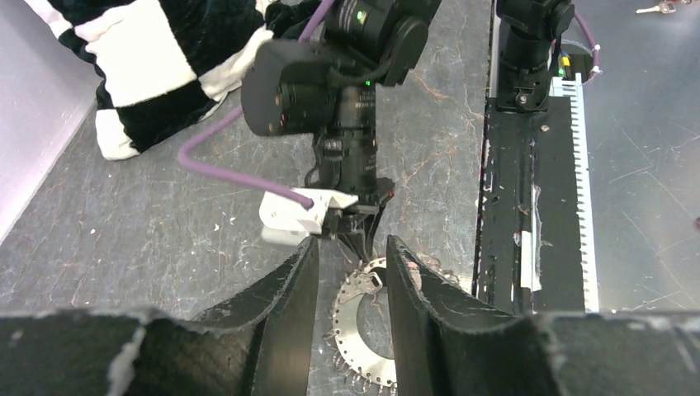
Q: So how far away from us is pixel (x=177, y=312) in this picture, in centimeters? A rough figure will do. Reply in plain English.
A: From the viewpoint of this photo, pixel (x=177, y=312) is 45 centimeters away.
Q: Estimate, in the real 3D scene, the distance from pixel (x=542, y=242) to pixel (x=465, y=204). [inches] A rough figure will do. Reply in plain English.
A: Pixel (x=465, y=204) lies at a distance from pixel (x=542, y=242) of about 4 inches.
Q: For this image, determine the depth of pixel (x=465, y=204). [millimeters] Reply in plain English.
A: The z-distance from the camera to pixel (x=465, y=204) is 462 millimeters.
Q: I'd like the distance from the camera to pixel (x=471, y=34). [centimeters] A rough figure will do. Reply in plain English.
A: The z-distance from the camera to pixel (x=471, y=34) is 60 centimeters.
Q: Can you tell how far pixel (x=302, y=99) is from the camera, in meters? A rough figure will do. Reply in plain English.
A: From where the picture was taken, pixel (x=302, y=99) is about 0.27 meters away.
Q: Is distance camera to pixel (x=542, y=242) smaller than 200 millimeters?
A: nope
